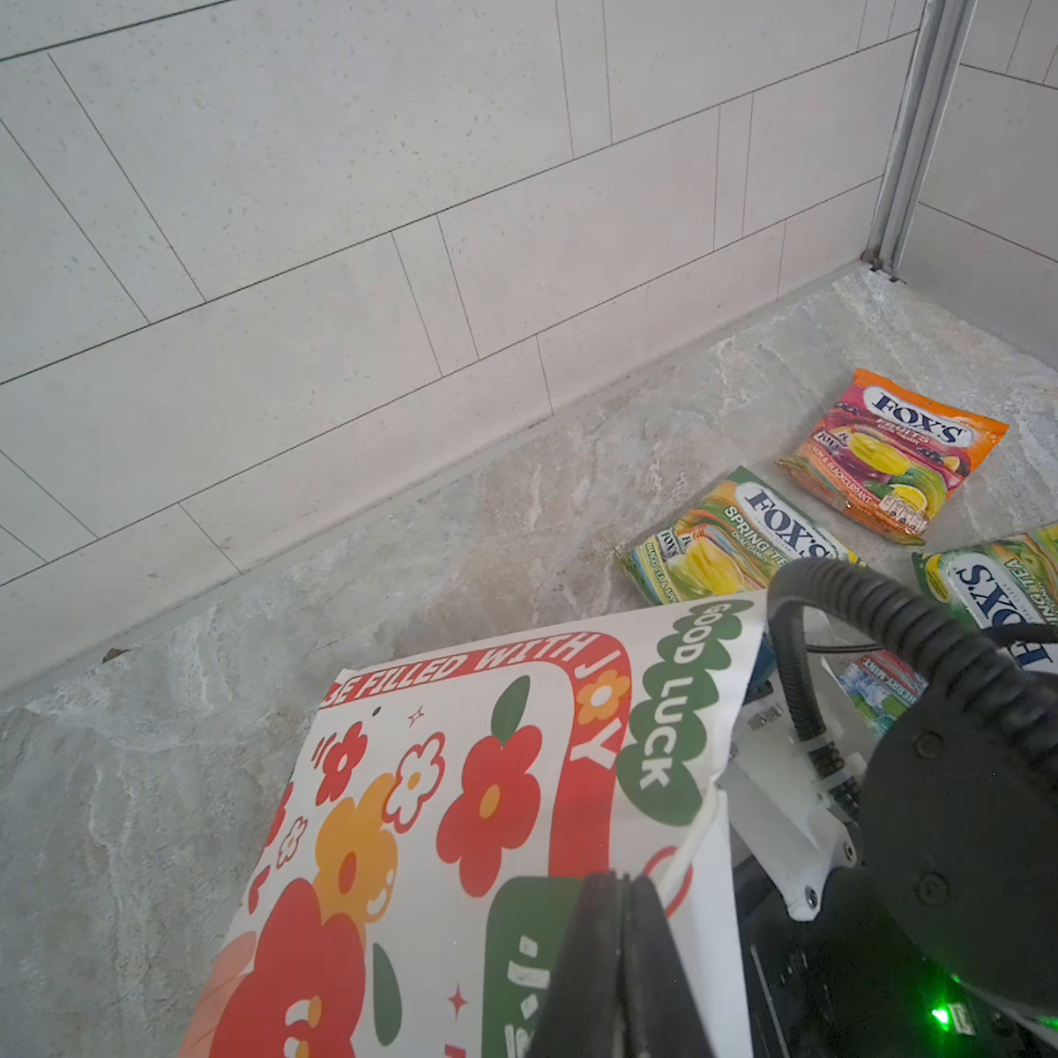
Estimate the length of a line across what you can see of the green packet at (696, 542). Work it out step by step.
Actual size ≈ 15.1 cm
Endpoints: (621, 564), (803, 513)
Size in the image = √((803 − 621)² + (564 − 513)²) = 189 px
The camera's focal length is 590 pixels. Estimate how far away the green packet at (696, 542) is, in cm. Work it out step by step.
Depth = focal length × actual size ÷ size in the image = 590 × 15.1 ÷ 189 = 47.1 cm
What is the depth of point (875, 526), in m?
0.47
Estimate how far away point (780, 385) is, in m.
0.59
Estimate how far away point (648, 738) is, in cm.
12.7
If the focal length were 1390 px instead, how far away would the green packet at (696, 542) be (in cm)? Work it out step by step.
Depth = focal length × actual size ÷ size in the image = 1390 × 15.1 ÷ 189 = 111.1 cm
